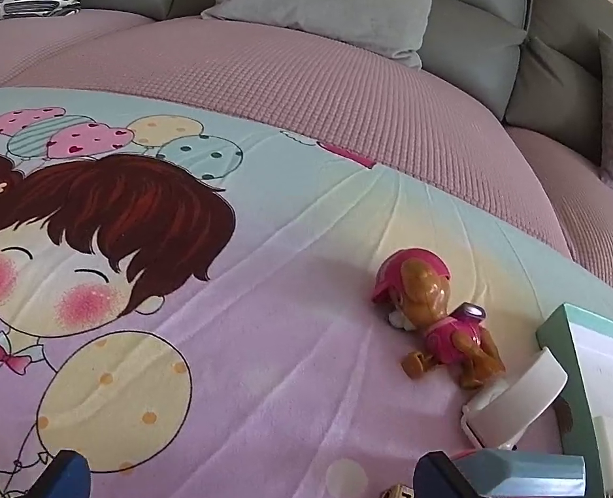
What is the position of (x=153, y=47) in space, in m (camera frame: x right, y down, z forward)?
(-0.193, -0.292, 0.481)

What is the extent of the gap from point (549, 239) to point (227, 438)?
40.9 cm

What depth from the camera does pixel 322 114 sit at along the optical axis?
40.1cm

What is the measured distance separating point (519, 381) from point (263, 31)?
635mm

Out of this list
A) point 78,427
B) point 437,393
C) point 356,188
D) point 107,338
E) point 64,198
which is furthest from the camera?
point 356,188

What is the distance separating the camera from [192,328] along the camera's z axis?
168 millimetres

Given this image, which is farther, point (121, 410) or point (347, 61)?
point (347, 61)

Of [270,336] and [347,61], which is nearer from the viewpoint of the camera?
[270,336]

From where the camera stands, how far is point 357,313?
19.8 cm

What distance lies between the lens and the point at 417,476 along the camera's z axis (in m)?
0.101

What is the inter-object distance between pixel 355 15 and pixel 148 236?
642 mm

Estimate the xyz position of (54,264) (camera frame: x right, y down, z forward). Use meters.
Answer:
(-0.123, 0.002, 0.171)

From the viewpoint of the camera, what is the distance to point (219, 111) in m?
0.372

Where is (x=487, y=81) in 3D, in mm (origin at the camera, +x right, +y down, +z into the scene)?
(406, -391, 779)

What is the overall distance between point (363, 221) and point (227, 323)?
0.121 meters

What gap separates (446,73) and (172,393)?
33.09 inches

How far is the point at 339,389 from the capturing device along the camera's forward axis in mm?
165

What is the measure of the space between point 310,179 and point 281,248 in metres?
0.079

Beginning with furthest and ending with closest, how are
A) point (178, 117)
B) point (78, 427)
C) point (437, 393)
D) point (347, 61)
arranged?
point (347, 61), point (178, 117), point (437, 393), point (78, 427)

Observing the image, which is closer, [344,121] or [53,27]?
[344,121]

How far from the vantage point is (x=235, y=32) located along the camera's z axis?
1.886 feet

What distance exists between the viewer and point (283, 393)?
157 mm

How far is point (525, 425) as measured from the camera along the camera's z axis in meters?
0.141
